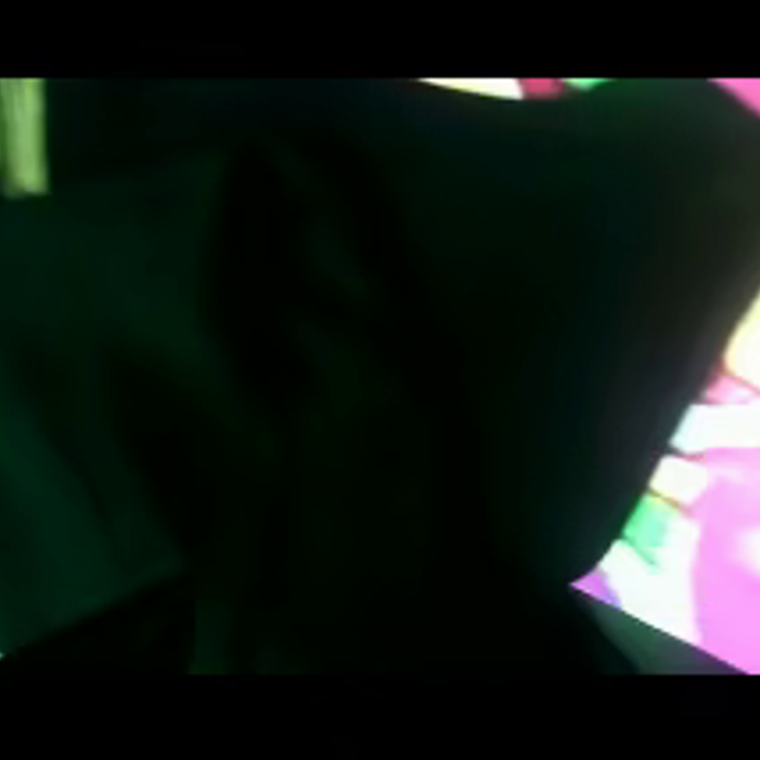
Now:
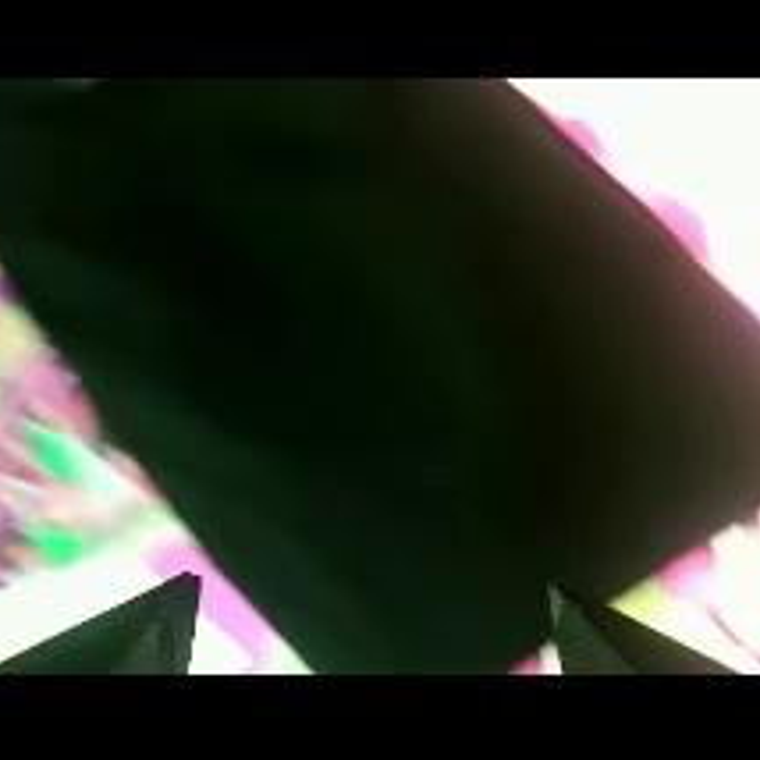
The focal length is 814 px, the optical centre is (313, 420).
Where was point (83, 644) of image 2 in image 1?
on the gripper
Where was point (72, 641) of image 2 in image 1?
on the gripper
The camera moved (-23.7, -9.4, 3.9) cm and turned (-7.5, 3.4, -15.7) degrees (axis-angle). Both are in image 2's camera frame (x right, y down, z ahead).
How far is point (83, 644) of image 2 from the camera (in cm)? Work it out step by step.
Same point in image 1: it moves with the camera, so can't triangulate
Depth by eye: about 12.3 cm
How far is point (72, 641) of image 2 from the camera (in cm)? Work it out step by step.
Same point in image 1: it moves with the camera, so can't triangulate
Depth by eye: about 12.4 cm
